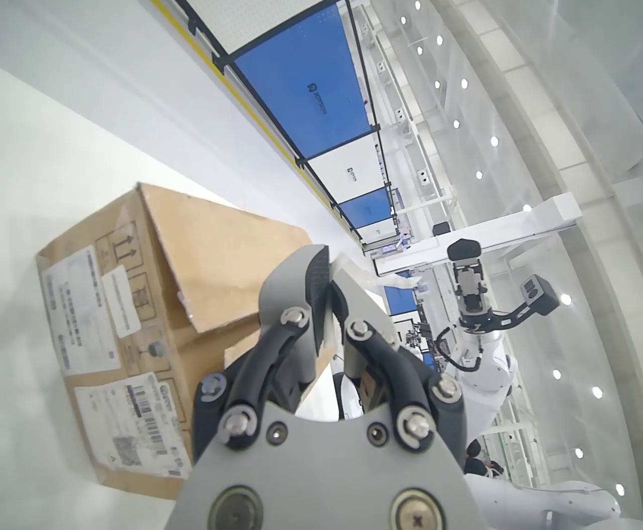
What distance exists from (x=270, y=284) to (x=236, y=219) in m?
0.185

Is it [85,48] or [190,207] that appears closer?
[190,207]

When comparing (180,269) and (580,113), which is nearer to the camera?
(180,269)

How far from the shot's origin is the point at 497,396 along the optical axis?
0.425 m

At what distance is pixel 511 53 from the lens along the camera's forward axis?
444.3 cm

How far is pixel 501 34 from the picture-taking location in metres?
4.532

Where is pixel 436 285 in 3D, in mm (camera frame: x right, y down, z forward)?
(3118, 624, 6960)

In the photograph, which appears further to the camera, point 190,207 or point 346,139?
point 346,139

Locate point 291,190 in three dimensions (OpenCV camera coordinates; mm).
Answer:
(-422, -837, 2715)

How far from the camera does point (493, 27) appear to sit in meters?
4.592

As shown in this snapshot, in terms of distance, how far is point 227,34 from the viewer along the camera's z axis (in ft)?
5.594

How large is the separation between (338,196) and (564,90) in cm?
453.9

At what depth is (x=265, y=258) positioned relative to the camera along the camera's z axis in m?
0.283

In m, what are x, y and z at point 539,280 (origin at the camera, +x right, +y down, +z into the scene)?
(0.338, 0.027, 0.371)

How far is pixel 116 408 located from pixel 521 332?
7.335 metres

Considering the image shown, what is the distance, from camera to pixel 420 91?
641.4 cm

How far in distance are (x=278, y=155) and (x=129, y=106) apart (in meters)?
1.722

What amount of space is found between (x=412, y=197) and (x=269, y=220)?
6.489 m

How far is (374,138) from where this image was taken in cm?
296.3

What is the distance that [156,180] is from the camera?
36.3 centimetres

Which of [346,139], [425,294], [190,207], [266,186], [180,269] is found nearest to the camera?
[180,269]

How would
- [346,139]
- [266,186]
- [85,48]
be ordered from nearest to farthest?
[85,48] → [266,186] → [346,139]

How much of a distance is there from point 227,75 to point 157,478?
2655mm
